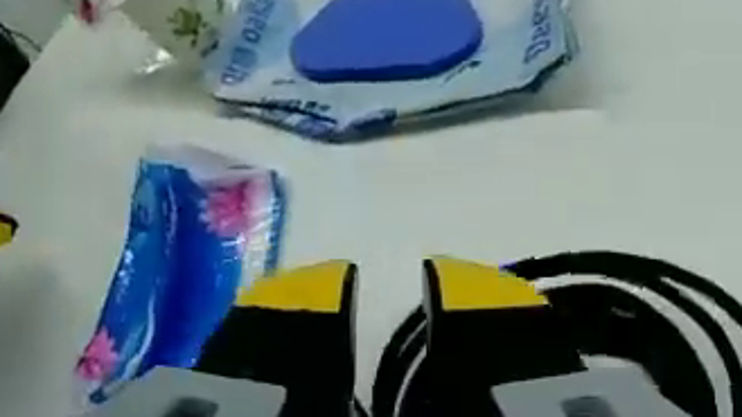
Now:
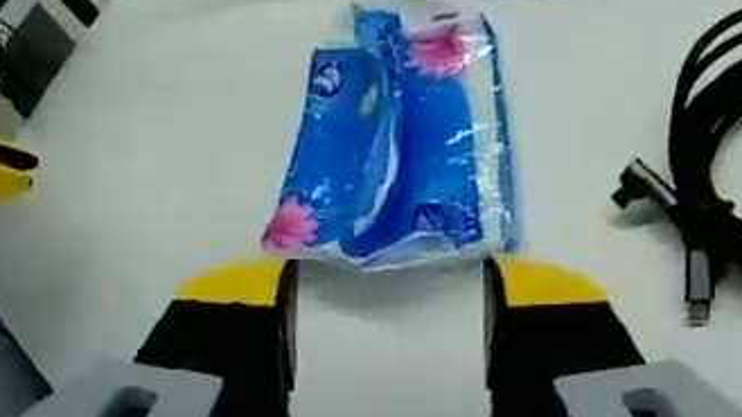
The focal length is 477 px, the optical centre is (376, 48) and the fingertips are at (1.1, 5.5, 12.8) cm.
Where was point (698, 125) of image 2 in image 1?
[401, 371]
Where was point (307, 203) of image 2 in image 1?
[113, 338]
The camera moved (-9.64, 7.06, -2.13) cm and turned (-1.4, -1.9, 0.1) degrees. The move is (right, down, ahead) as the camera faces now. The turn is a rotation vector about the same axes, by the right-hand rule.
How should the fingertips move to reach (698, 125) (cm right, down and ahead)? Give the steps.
In image 1: (401, 371)
Lens distortion: too large to triangulate
Depth ≈ 14.4 cm
Right of the camera ≈ 11.8 cm
Down from the camera ≈ 2.8 cm
Offset = (right, down, depth) − fingertips = (11.8, 2.8, 14.4) − (1.1, 5.5, 12.8) = (10.7, -2.7, 1.6) cm
Between the fingers? no
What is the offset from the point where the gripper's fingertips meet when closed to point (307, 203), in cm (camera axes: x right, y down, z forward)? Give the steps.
In image 1: (113, 338)
Lens distortion: too large to triangulate
Depth ≈ 20.9 cm
Right of the camera ≈ -3.1 cm
Down from the camera ≈ 7.1 cm
Offset = (right, down, depth) − fingertips = (-3.1, 7.1, 20.9) − (1.1, 5.5, 12.8) = (-4.2, 1.6, 8.1) cm
Between the fingers? no
